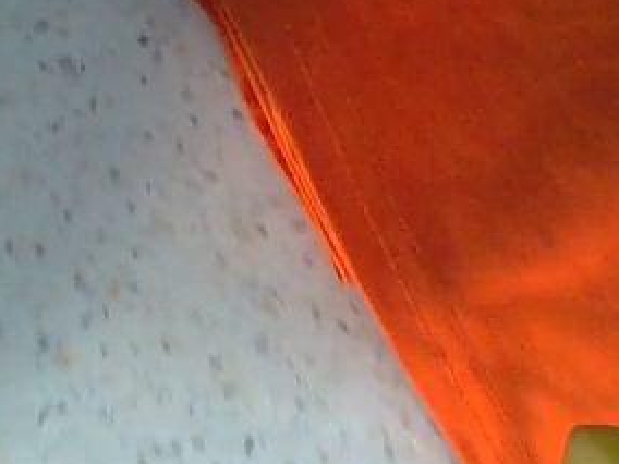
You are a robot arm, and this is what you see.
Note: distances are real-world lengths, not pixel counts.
pixel (559, 404) → pixel (513, 160) length: 2 inches.
pixel (234, 262) depth: 8 inches.
Euclidean pixel (323, 321)–pixel (336, 42): 3 inches.
depth of pixel (559, 404): 7 inches.
pixel (323, 321)/pixel (336, 42) closer to camera: Pixel (336, 42).
